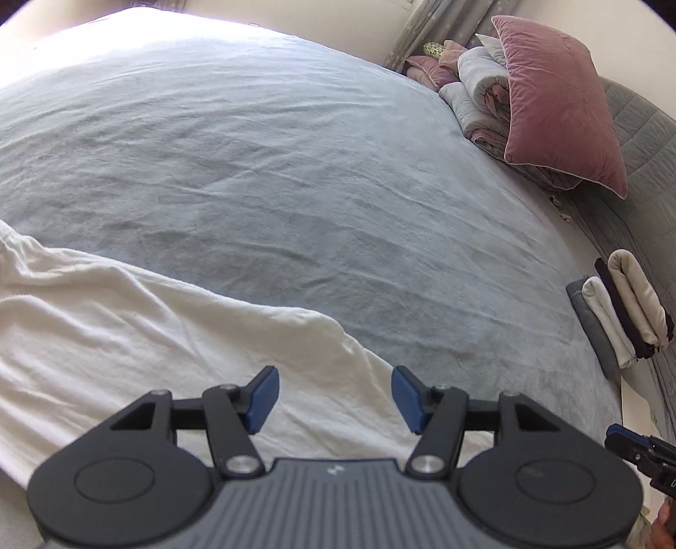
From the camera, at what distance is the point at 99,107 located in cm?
28.0

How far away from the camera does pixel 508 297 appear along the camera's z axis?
1.206ft

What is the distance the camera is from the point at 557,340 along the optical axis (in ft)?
1.196

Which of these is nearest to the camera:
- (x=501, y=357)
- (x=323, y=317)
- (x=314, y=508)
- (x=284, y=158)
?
(x=314, y=508)

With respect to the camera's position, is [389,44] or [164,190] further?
[389,44]

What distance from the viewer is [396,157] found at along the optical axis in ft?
1.575

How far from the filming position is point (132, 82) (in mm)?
346

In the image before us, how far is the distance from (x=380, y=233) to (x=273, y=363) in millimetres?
193

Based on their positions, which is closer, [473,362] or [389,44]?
[473,362]

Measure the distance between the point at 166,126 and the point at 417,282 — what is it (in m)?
0.345

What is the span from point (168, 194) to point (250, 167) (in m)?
0.101

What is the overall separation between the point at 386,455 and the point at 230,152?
13.07 inches

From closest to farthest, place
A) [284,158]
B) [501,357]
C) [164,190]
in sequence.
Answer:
[164,190] < [501,357] < [284,158]

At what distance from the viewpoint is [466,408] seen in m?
0.089

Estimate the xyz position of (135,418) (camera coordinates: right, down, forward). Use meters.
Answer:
(-0.059, 0.035, 0.075)

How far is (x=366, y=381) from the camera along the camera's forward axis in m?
0.209

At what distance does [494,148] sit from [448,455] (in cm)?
102.5

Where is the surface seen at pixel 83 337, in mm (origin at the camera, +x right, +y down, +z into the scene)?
(-152, 24, 145)

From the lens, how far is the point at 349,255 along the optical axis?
11.33 inches

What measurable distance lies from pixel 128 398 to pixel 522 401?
185 mm

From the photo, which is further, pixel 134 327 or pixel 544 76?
pixel 544 76

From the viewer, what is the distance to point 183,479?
0.163 feet

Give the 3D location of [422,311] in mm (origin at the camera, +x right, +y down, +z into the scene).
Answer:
(80, 13, 284)
